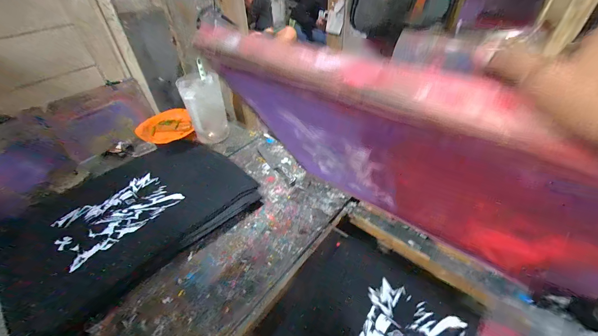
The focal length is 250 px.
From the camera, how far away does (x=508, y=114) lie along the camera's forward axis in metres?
0.171

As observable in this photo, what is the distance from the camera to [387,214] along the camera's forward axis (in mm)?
653

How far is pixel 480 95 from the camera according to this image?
0.180m

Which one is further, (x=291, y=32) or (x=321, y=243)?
(x=291, y=32)

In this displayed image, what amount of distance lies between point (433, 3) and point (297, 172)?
531 millimetres

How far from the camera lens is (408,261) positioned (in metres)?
0.570

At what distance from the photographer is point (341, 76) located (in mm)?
235

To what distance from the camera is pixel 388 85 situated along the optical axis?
0.211m

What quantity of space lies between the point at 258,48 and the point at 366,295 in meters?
1.696

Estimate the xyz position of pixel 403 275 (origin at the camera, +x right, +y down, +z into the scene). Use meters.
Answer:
(0.222, 0.229, 0.543)

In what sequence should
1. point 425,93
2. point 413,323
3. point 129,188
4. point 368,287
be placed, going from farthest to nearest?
point 129,188
point 368,287
point 413,323
point 425,93

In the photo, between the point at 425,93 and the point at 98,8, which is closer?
the point at 425,93

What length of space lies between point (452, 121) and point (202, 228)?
24.02 inches

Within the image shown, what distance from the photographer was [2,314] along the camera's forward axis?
43.1cm

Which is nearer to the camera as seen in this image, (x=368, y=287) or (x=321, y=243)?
(x=368, y=287)

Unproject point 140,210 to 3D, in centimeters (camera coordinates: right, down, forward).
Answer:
(-39.9, 10.8, 64.0)

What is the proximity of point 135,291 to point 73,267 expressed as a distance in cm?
13.1

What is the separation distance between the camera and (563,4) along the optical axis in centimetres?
40.2

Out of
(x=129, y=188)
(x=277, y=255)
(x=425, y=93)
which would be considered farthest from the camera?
(x=129, y=188)

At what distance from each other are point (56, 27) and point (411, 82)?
4.685 ft

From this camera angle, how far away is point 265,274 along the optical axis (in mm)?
570

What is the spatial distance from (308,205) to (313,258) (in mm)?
155

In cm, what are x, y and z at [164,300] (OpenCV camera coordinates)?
(-27.7, 27.4, 52.6)
